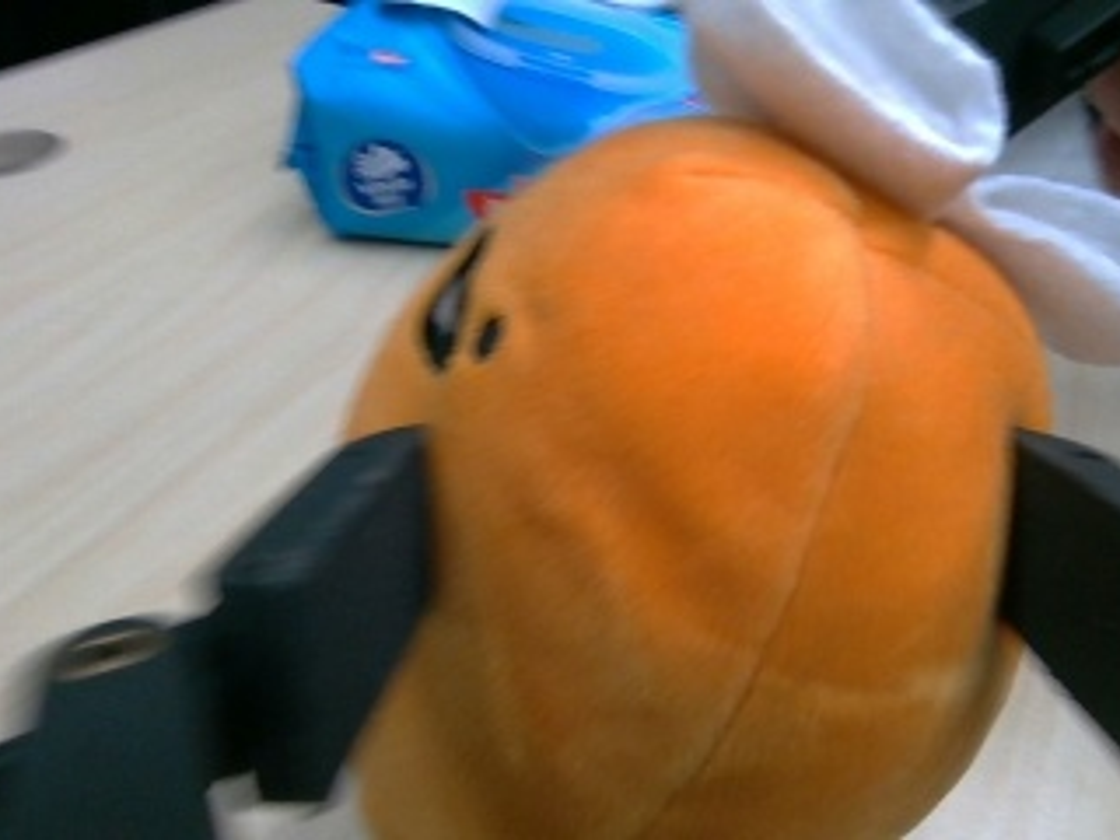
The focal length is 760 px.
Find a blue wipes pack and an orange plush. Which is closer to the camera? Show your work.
Blue wipes pack: at (453, 99), depth ≈ 26.8 cm
Orange plush: at (708, 362), depth ≈ 7.7 cm
Comparison: 7.7 < 26.8
Closer: orange plush
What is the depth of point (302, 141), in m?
0.280
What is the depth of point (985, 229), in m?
0.096
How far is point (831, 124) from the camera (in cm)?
8.5
